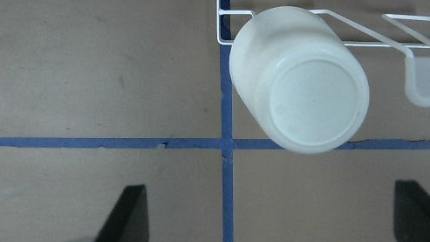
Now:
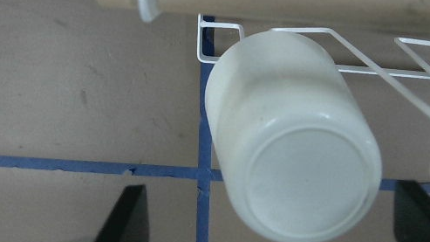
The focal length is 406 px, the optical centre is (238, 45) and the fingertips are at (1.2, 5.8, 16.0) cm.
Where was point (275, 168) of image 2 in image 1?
[290, 92]
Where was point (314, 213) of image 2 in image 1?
[321, 126]
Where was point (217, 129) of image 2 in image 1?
[243, 76]
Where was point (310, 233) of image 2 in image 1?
[319, 142]
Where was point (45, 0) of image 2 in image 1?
[87, 0]
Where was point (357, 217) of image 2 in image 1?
[353, 128]
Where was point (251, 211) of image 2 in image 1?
[275, 126]
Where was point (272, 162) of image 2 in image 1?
[288, 88]
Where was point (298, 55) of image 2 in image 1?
[302, 18]
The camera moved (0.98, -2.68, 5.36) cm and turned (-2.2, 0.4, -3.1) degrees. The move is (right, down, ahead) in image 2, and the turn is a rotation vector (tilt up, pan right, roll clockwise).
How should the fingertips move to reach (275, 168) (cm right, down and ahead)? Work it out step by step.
In image 1: (290, 92)
Lens distortion: small
With the camera's turn undone = (290, 92) rotated by (2.2, -0.4, 3.1) degrees = (285, 79)
Disparity in y = 79 - 168 = -89 px
Pixels from centre = 79 - 45 = 34 px
Depth = (focal length * move down - pixels from centre * move ahead) / disparity = (406 * (-2.68) - 34 * 5.36) / (-89) = (-1088.08 - 182.24) / (-89) = -1270.32 / (-89) = 14.3 cm
Right of the camera = (x - centre x) * depth / focal length = (275 - 238) * 14.3 / 406 = 1.3 cm
Down from the camera = (y - centre y) * depth / focal length = (168 - 45) * 14.3 / 406 = 4.3 cm
From the fingertips = (right, down, depth) - fingertips = (1.3, 4.3, 14.3) - (1.2, 5.8, 16.0) = (0.1, -1.5, -1.7) cm
Between the fingers? maybe
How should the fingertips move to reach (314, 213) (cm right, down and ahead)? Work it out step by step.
In image 1: (321, 126)
Lens distortion: small
With the camera's turn undone = (321, 126) rotated by (2.2, -0.4, 3.1) degrees = (313, 114)
Disparity in y = 114 - 213 = -99 px
Pixels from centre = 114 - 45 = 69 px
Depth = (focal length * move down - pixels from centre * move ahead) / disparity = (406 * (-2.68) - 69 * 5.36) / (-99) = (-1088.08 - 369.84) / (-99) = -1457.92 / (-99) = 14.7 cm
Right of the camera = (x - centre x) * depth / focal length = (314 - 238) * 14.7 / 406 = 2.8 cm
Down from the camera = (y - centre y) * depth / focal length = (213 - 45) * 14.7 / 406 = 6.1 cm
From the fingertips = (right, down, depth) - fingertips = (2.8, 6.1, 14.7) - (1.2, 5.8, 16.0) = (1.6, 0.3, -1.3) cm
Between the fingers? yes
